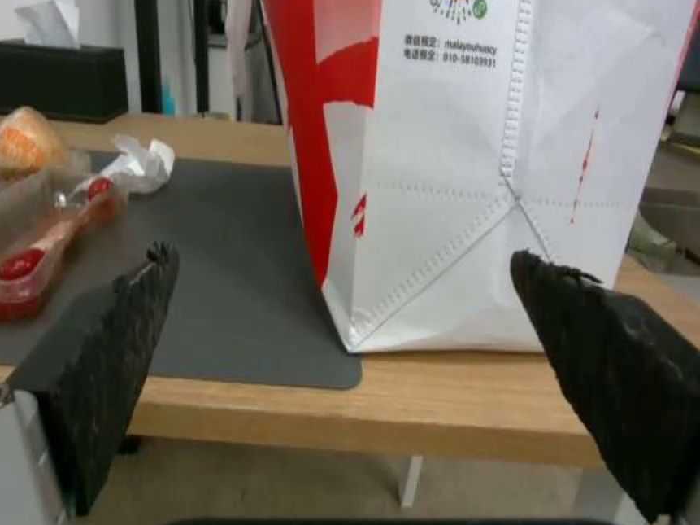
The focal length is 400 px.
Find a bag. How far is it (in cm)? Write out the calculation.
Location: (489, 155)
Endpoints: (291, 160), (652, 160)
Span in pixels = 652 - 291 = 361 px
Real span ~ 26.2 cm
Distance from the camera = focal length * real span / span in pixels = 400 * 26.2 / 361 = 29.0 cm
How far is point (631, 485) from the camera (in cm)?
8.1
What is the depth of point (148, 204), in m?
0.46
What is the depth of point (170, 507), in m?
1.05
